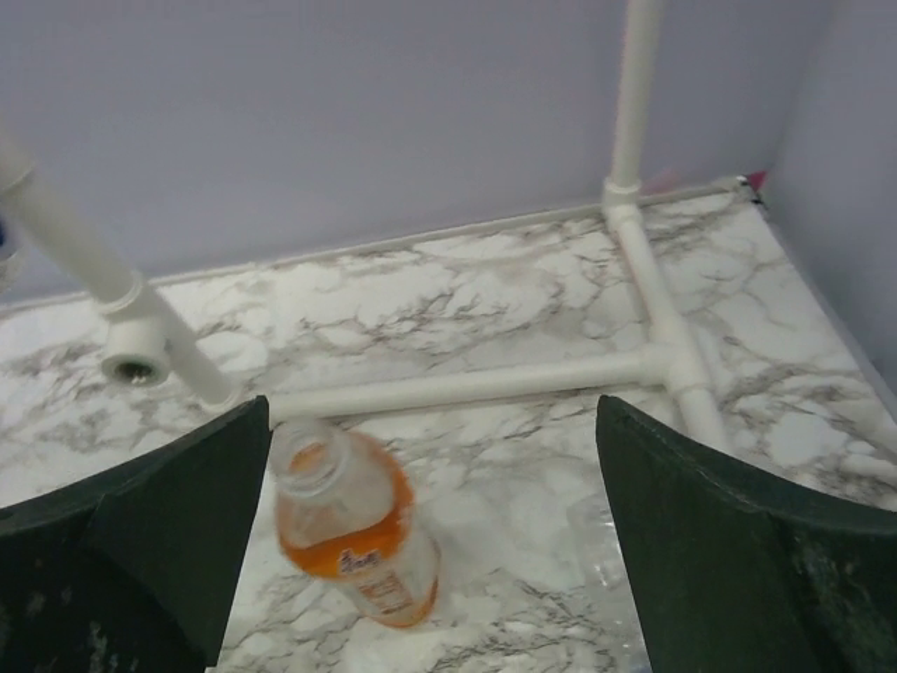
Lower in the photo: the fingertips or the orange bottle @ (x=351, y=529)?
In the photo, the orange bottle @ (x=351, y=529) appears lower than the fingertips.
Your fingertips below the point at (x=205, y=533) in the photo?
No.
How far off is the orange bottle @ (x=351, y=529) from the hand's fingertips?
I'd put it at 104 millimeters.
